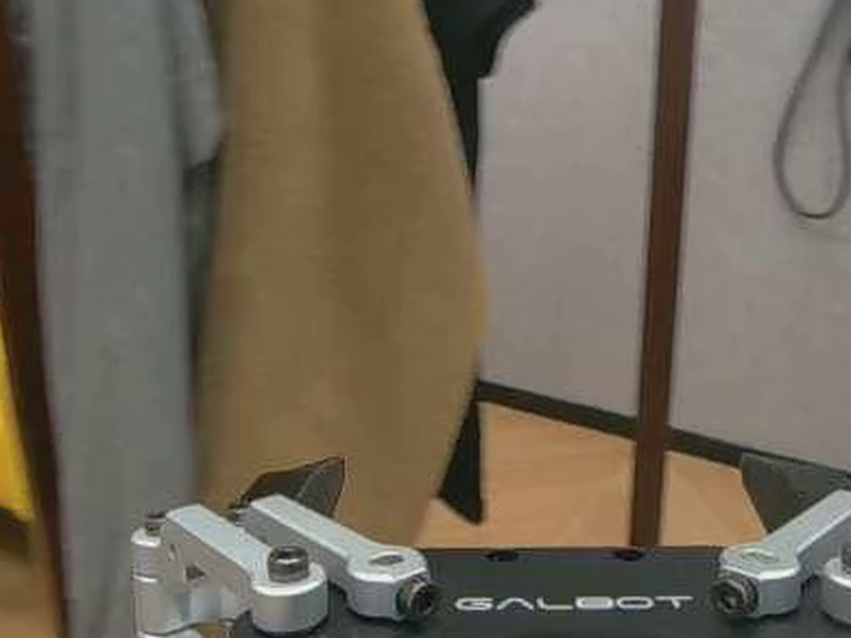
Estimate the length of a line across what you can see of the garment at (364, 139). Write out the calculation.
Physical span: about 12.5 cm
Edges: (229, 141), (458, 139)
Span in the image = sqrt((458 - 229)^2 + (141 - 139)^2) = 229 px
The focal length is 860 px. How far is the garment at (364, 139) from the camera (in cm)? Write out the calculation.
Depth = focal length * physical span / span in the image = 860 * 12.5 / 229 = 46.9 cm
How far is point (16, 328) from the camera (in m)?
0.601
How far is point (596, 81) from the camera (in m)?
1.920
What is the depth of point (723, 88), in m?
1.784
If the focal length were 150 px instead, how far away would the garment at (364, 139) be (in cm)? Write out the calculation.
Depth = focal length * physical span / span in the image = 150 * 12.5 / 229 = 8.2 cm
